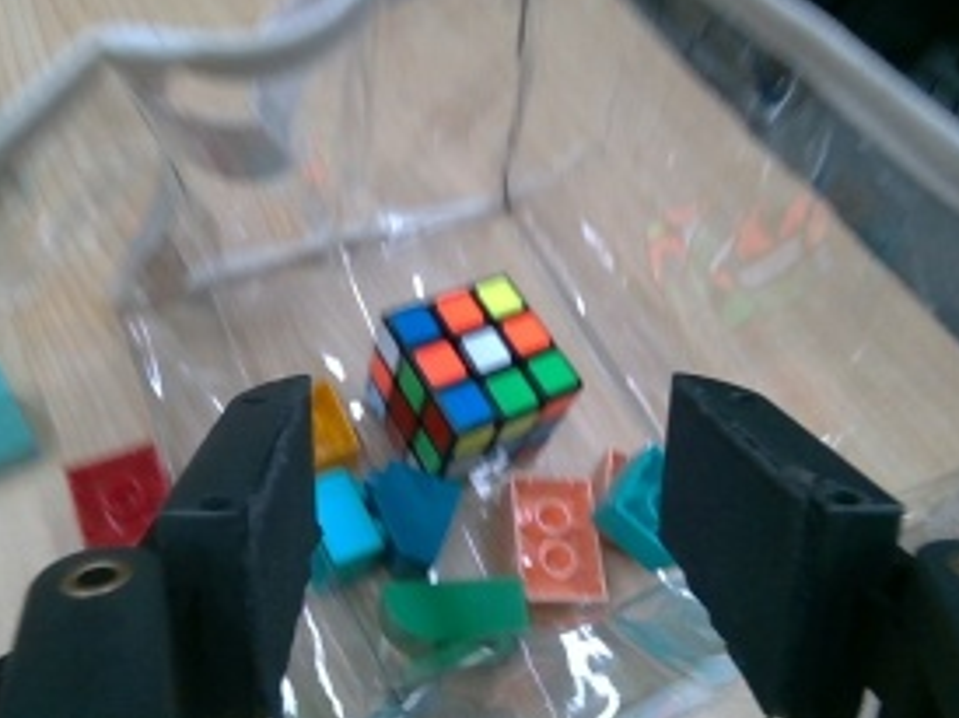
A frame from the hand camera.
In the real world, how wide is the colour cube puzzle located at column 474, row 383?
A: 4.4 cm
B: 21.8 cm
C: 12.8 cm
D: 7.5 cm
D
